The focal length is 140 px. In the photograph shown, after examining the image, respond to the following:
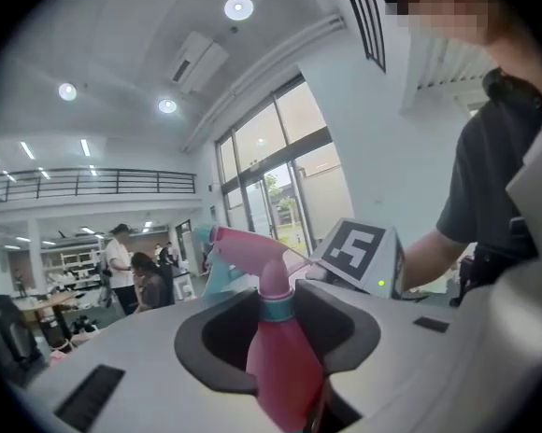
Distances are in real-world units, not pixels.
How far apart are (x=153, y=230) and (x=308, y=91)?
5946mm

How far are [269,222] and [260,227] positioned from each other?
30.9 cm

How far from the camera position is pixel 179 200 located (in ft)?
11.801

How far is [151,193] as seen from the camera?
296.0 cm

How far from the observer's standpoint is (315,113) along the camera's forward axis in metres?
2.232

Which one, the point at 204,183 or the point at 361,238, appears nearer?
the point at 361,238

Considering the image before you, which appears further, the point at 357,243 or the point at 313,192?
the point at 313,192

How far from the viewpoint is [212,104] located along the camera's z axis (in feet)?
9.560

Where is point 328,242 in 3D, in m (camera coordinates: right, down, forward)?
(0.063, 0.028, 0.147)

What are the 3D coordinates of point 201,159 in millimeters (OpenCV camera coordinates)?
(-2127, -1753, 3890)

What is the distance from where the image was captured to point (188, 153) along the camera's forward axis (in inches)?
154.83

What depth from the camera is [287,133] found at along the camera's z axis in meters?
2.627

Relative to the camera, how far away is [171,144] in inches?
137.49

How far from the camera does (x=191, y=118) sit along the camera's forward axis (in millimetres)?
3101

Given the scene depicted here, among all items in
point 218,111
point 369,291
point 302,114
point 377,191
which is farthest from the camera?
point 218,111

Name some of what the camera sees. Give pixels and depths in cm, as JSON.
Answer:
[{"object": "teal collar", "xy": [276, 308], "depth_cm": 8.8}]

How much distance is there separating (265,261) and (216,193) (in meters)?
4.000

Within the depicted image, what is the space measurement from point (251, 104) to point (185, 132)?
2.172m
